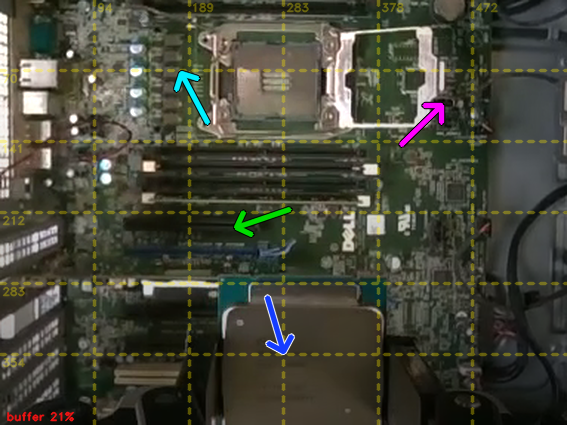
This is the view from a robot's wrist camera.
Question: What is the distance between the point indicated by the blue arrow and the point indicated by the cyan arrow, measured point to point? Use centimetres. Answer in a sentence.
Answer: distance from the point indicated by the blue arrow to the point indicated by the cyan arrow is roughly 26.6 cm

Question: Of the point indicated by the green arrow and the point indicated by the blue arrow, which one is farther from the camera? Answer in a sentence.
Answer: Seen from the camera, of the point indicated by the blue arrow and the point indicated by the green arrow the further one is the point indicated by the green arrow.

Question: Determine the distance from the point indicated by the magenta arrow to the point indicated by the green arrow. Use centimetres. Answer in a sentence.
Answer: In the real scene, the point indicated by the magenta arrow and the point indicated by the green arrow are separated by 15.5 cm, point to point.

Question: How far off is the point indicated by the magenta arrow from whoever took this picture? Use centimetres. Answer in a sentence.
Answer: The estimated depth of the point indicated by the magenta arrow from the camera is 37.8 cm.

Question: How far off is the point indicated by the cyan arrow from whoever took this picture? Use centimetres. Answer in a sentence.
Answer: In this image, the depth of the point indicated by the cyan arrow is roughly 38.2 cm.

